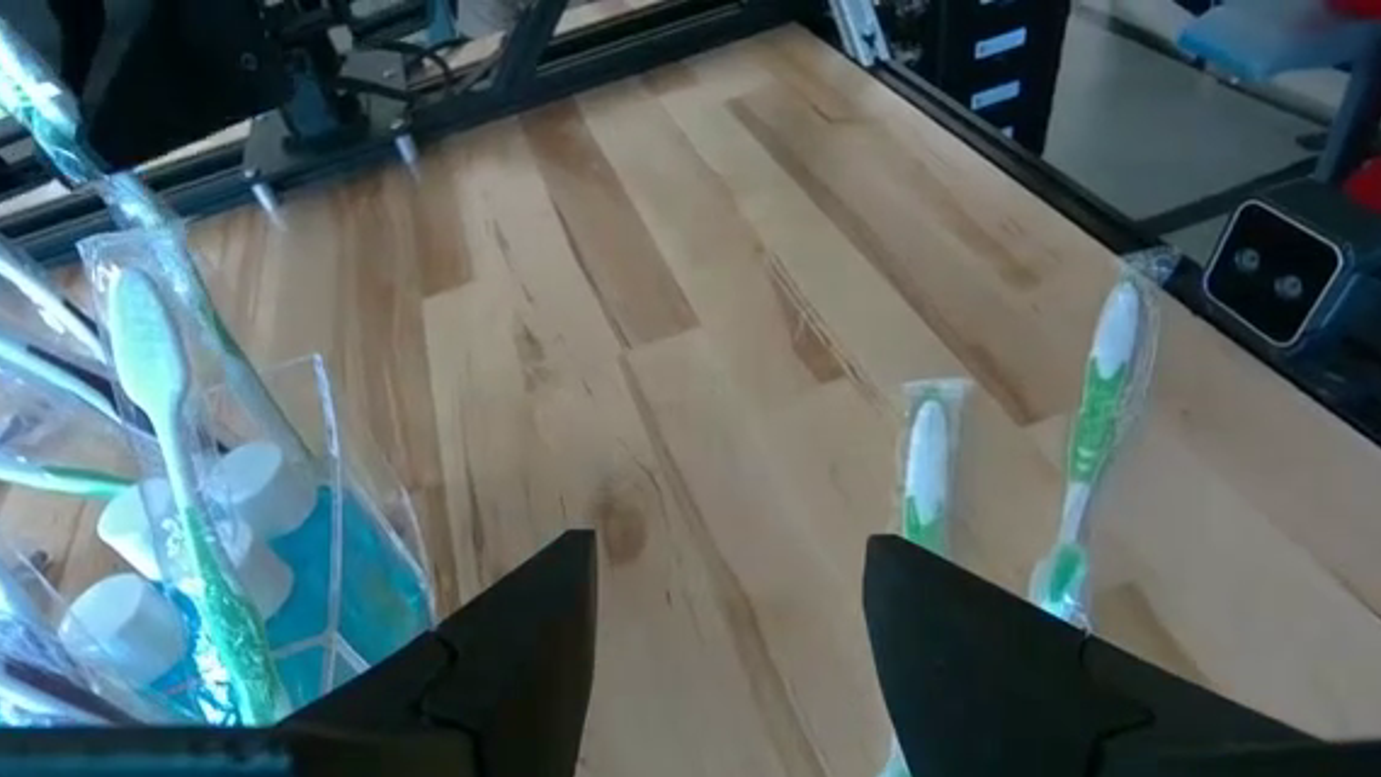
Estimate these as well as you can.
Suppose the white cap near (122, 627) gets flicked horizontally so it leaves the picture as soon as possible. Does it go right or left? -> left
Suppose someone pokes the white cap near (122, 627) so it slides right in the picture; does it go away from the centre or toward the centre of the frame? -> toward the centre
